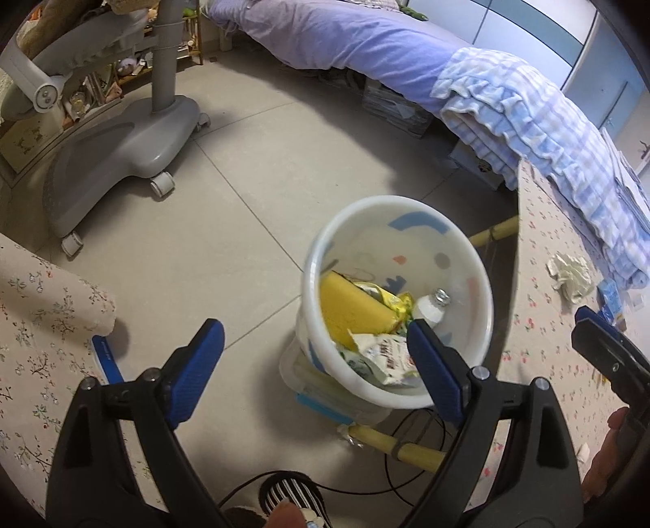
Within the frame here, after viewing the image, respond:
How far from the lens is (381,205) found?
0.729 feet

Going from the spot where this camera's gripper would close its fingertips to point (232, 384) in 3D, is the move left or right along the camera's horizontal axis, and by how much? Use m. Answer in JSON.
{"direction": "left", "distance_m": 0.153}

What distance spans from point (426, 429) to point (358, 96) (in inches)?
45.86

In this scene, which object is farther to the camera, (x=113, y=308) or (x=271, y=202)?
(x=271, y=202)

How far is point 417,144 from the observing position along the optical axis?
31.66 inches

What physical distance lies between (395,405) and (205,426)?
391mm

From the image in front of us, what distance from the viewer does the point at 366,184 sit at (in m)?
0.663

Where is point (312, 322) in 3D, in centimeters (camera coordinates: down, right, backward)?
(4.4, -0.2, -16.2)

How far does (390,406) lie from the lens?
15.0 cm

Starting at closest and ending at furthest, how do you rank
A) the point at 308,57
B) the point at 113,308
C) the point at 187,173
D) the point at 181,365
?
the point at 181,365 → the point at 113,308 → the point at 187,173 → the point at 308,57

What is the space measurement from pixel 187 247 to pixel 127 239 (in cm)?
18.0

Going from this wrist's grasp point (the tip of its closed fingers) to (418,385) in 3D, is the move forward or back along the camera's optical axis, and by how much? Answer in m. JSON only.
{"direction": "forward", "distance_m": 0.057}

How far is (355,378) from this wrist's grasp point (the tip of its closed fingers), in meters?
0.058

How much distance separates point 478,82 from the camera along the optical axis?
1.096 ft

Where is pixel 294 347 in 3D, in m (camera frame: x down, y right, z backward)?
(0.127, -0.029, -0.332)

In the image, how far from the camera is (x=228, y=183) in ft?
1.965

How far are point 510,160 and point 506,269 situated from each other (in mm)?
372

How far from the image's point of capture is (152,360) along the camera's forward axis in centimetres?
38.7

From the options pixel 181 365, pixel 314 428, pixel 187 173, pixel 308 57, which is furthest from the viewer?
pixel 308 57

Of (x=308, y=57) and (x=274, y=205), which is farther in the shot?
(x=308, y=57)

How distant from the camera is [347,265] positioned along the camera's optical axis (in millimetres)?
332

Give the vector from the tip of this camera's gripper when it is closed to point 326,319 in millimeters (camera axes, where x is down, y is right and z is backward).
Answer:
(34, 12, -133)

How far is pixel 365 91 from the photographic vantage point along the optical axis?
0.776m

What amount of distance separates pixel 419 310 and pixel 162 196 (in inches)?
24.93

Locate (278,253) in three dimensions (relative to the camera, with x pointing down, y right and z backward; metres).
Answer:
(-0.005, -0.078, -0.532)

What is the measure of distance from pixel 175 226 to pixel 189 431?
1.478 feet

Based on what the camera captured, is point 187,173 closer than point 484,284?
No
